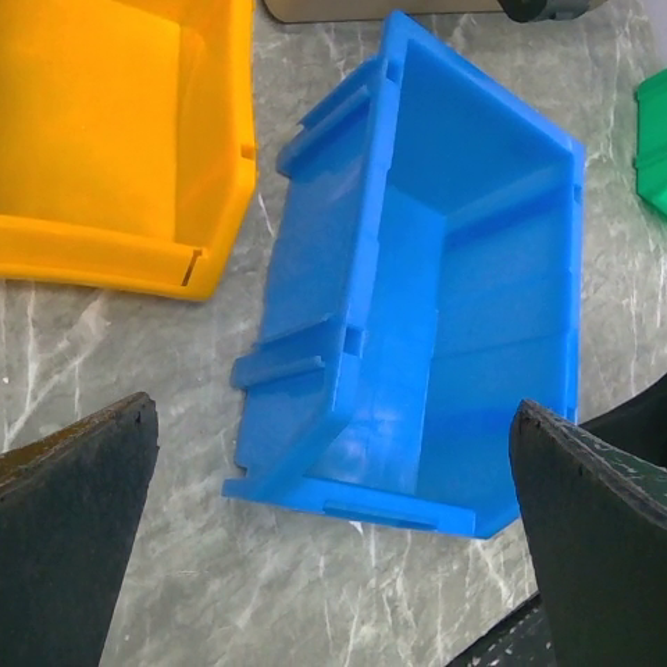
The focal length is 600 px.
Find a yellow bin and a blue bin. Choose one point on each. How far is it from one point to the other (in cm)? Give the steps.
Yellow bin: pixel (91, 132), depth: about 30.6 cm
Blue bin: pixel (421, 320), depth: about 41.6 cm
Offset across the image: about 20.4 cm
Depth offset = 41.6 - 30.6 = 11.0 cm
Distance = sqrt(offset across the image^2 + depth offset^2) = sqrt(20.4^2 + 11.0^2) = 23.2 cm
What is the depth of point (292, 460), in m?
0.26
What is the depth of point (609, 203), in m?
0.59
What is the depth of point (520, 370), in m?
0.35
